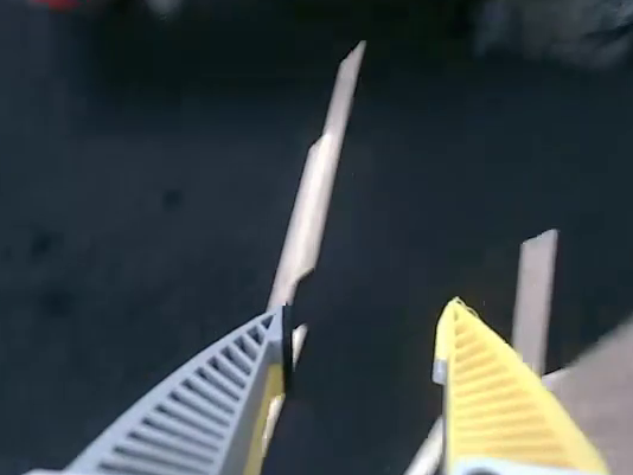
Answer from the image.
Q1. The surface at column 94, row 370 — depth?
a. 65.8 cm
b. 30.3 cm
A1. b

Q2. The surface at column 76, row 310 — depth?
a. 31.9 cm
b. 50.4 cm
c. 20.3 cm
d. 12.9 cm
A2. a

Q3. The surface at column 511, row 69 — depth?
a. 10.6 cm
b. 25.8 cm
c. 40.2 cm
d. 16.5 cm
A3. c

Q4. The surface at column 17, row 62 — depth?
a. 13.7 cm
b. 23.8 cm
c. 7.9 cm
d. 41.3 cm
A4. d

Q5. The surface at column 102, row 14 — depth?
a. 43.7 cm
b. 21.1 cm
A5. a

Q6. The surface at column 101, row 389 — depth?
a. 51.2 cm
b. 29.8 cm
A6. b

